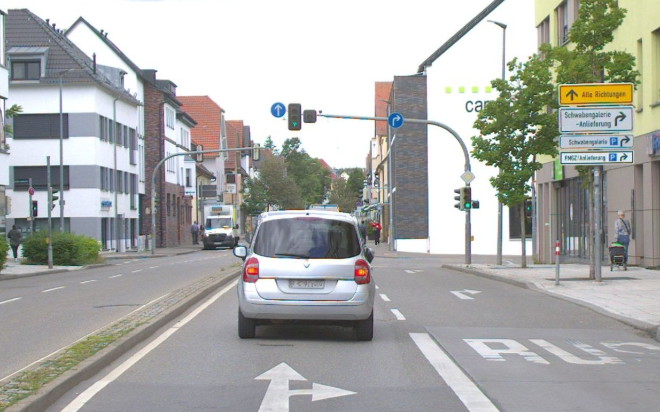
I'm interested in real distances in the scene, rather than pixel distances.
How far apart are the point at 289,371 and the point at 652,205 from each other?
33.3 meters

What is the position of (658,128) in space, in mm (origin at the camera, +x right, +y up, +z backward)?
(8682, 2038, -48388)

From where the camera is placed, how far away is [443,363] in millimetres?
19197

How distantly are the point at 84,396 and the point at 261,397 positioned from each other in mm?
1452

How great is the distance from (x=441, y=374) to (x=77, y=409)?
450 cm

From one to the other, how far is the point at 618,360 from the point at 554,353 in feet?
3.57

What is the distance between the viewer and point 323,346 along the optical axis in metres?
21.2

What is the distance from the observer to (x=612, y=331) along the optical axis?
82.8 feet

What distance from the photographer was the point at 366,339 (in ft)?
74.6

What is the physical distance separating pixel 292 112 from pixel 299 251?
1900 inches

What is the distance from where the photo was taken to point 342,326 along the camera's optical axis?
22068mm

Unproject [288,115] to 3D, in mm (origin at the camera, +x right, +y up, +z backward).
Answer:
(-1545, 3404, -69016)

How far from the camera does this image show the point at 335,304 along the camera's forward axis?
21.3 metres

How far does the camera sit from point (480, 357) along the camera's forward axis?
780 inches

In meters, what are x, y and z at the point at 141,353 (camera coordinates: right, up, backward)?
(-2.00, -1.56, -19.48)

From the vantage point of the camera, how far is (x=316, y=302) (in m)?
21.2

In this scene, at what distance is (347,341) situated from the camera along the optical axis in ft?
72.5
